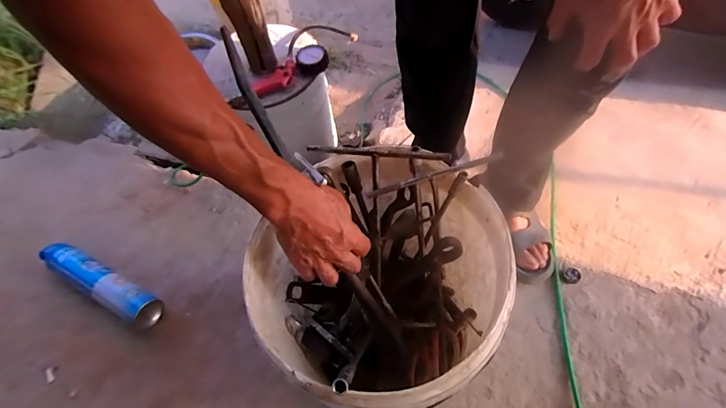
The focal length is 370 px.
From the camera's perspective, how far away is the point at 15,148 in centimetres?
119.4

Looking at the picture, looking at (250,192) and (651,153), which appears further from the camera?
(651,153)

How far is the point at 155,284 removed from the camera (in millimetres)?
826

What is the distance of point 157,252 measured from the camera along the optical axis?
875 mm

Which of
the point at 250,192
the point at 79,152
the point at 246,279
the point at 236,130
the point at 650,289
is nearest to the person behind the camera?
the point at 236,130

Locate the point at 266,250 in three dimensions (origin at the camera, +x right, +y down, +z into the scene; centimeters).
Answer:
(-12.5, 6.1, 48.3)

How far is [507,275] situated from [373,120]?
93.7cm

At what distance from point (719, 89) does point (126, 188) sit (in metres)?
1.862

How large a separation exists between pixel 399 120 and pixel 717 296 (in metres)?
0.835

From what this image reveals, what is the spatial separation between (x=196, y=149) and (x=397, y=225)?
334mm

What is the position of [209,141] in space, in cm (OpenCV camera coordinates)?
(-12.4, -5.1, 29.9)

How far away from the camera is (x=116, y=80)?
24.5 centimetres

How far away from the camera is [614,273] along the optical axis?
29.65 inches

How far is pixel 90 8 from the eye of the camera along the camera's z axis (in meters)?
0.219

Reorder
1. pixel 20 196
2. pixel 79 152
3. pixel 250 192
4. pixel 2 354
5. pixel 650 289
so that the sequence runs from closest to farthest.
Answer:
1. pixel 250 192
2. pixel 650 289
3. pixel 2 354
4. pixel 20 196
5. pixel 79 152

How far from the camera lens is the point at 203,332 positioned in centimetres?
76.2

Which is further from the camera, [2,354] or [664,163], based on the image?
[664,163]

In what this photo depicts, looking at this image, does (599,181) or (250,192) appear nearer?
(250,192)

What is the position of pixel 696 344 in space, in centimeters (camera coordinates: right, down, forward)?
(60.3, 25.5, 66.9)

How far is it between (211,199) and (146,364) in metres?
0.403

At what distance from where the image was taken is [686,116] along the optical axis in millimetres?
1044

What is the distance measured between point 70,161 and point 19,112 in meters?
0.904

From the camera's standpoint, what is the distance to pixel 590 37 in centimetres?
44.6
